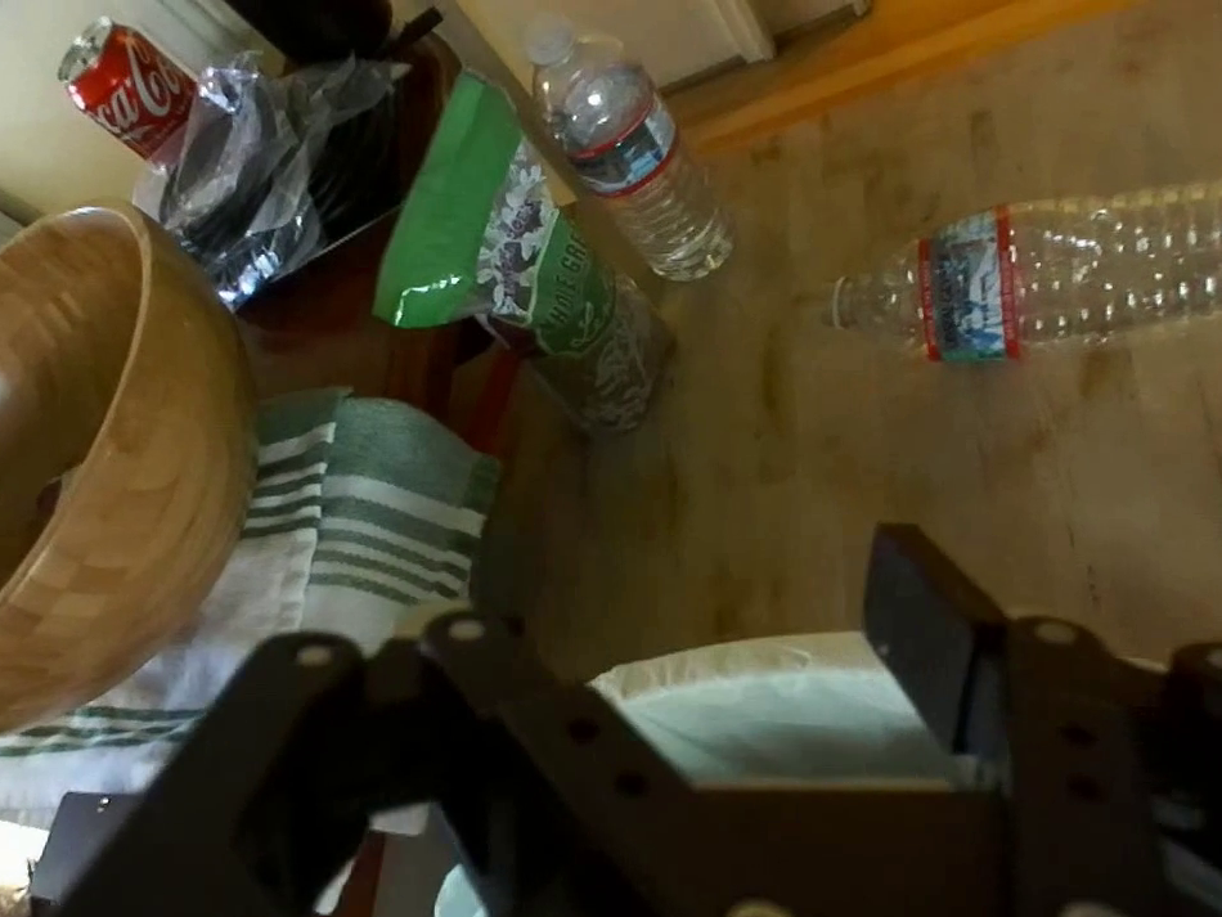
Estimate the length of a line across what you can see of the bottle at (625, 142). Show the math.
Physical span ≈ 5.8 cm
Edge pixels: (579, 173), (670, 114)
Apparent span = sqrt((670 - 579)^2 + (173 - 114)^2) = 108 px
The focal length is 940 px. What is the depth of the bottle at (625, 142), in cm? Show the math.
Depth = focal length * physical span / apparent span = 940 * 5.8 / 108 = 50.5 cm
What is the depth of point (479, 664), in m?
0.115
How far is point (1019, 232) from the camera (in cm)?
44.5
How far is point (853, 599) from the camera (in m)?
0.478
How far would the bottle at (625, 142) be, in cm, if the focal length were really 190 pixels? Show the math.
Depth = focal length * physical span / apparent span = 190 * 5.8 / 108 = 10.2 cm
